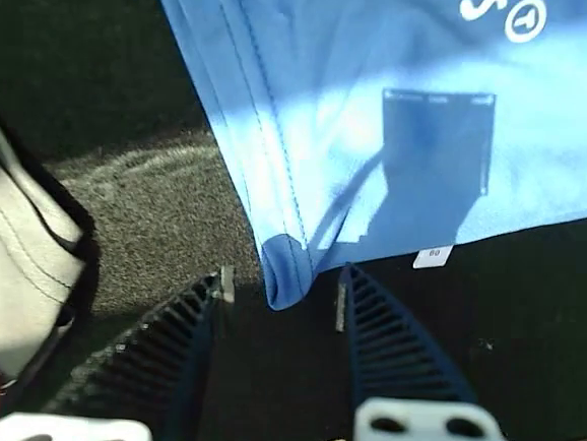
**Question:** Out of pixel [40, 65] and pixel [153, 244], which is closer in?
**Answer:** pixel [40, 65]

**Question:** what depth is pixel [52, 148] at
Answer in metres.
**Answer:** around 0.153 m

**Question:** Range to pixel [139, 277], in metres?
**Answer:** around 0.181 m

**Question:** What depth would a depth sensor at the camera report for pixel [1, 396], in metres?
**Answer:** around 0.179 m

**Question:** Pixel [266, 297] — depth, in metres?
**Answer:** around 0.194 m

**Question:** Any idea how far pixel [52, 148] is from pixel [153, 244], in metres?
**Answer:** around 0.048 m

**Question:** Give me the depth of pixel [90, 181]. Answer in metres.
**Answer:** around 0.159 m

**Question:** Kindly provide the distance between pixel [266, 297] and pixel [90, 181]. Answer in metres.
**Answer:** around 0.083 m

